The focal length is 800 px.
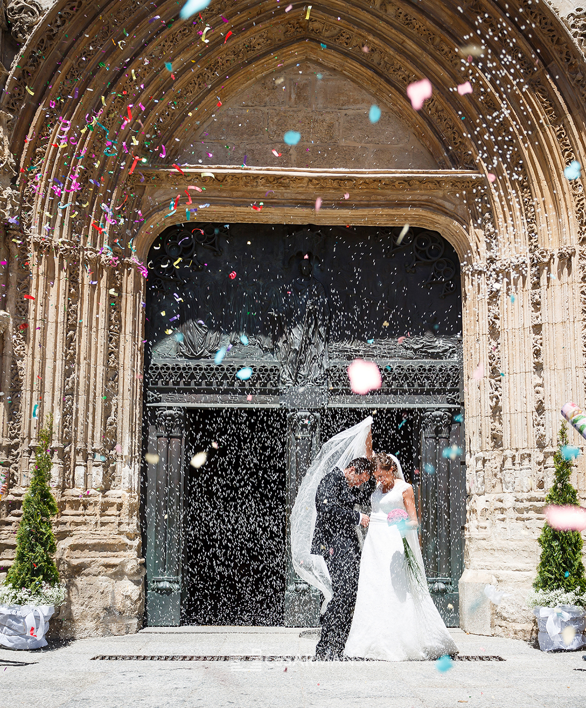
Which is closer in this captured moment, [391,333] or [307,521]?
[307,521]

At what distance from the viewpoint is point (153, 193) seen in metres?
9.38

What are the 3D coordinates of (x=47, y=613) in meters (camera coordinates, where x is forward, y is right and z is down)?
(7.25, -2.22, 2.34)

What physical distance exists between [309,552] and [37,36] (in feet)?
19.2

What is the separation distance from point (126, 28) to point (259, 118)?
71.9 inches

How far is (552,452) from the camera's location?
8.45 m

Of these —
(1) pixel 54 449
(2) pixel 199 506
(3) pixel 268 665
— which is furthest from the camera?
(2) pixel 199 506

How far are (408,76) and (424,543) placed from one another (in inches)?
217

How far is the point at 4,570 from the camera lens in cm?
784

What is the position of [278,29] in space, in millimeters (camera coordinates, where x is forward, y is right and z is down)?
(9570, -179, -3866)

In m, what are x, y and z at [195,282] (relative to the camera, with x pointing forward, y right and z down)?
(9.73, -1.18, -0.87)

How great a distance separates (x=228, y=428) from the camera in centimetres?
1227

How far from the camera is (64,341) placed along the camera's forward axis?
8531mm

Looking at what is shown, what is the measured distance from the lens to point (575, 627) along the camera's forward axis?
7359 mm

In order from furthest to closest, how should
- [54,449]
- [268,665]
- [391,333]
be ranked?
[391,333], [54,449], [268,665]

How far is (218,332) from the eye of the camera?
380 inches

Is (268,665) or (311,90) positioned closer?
(268,665)

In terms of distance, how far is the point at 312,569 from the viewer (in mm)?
7270

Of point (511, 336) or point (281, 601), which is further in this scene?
point (281, 601)

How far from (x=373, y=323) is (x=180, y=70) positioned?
3.73 meters

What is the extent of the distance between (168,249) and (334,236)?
6.69 ft

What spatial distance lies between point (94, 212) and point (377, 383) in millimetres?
3804

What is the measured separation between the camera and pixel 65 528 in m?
8.27
